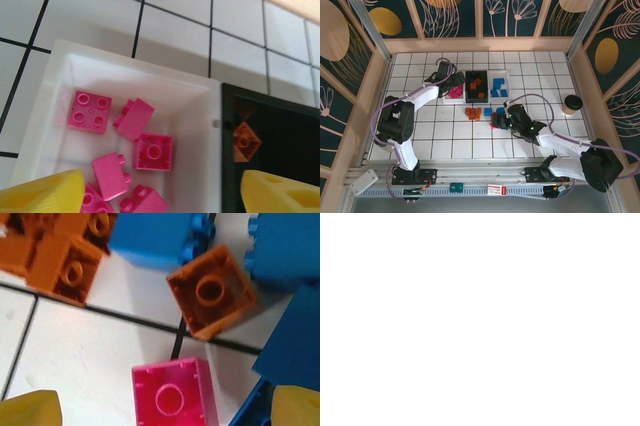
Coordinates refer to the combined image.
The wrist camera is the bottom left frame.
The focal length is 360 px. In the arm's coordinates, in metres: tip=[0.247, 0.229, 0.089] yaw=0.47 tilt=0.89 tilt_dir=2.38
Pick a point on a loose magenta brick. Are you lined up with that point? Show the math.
Loose magenta brick: pixel (175, 398)
Spot straight below the gripper: (231, 406)
Error right in the image ≈ -0.020 m
Error up in the image ≈ 0.003 m
Image right, in the arm's axes = (cos(yaw), sin(yaw)) = (cos(0.47), sin(0.47)) = (0.892, 0.453)
Image up, in the arm's axes = (-sin(yaw), cos(yaw)) = (-0.453, 0.892)
Move = error right × image right + error up × image up = -0.020 × (0.892, 0.453) + 0.003 × (-0.453, 0.892) = (-0.019, -0.006) m
Target = tip + move = (0.247, 0.229) + (-0.019, -0.006) = (0.228, 0.223) m
Length of the move = √((-0.019)² + (-0.006)²) = 0.01992 m
Lined up (within 0.02 m)? 0.01992 < 0.02, so yes
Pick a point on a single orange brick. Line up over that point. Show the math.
Single orange brick: pixel (211, 291)
Spot straight below the gripper: (231, 406)
Error right in the image ≈ -0.001 m
Error up in the image ≈ 0.050 m
Image right, in the arm's axes = (cos(yaw), sin(yaw)) = (cos(0.47), sin(0.47)) = (0.892, 0.453)
Image up, in the arm's axes = (-sin(yaw), cos(yaw)) = (-0.453, 0.892)
Move = error right × image right + error up × image up = -0.001 × (0.892, 0.453) + 0.050 × (-0.453, 0.892) = (-0.024, 0.044) m
Target = tip + move = (0.247, 0.229) + (-0.024, 0.044) = (0.223, 0.273) m
Length of the move = √((-0.024)² + 0.044²) = 0.050 m
Lined up to begin with (within 0.02 m)? 0.050 ≥ 0.02, so no
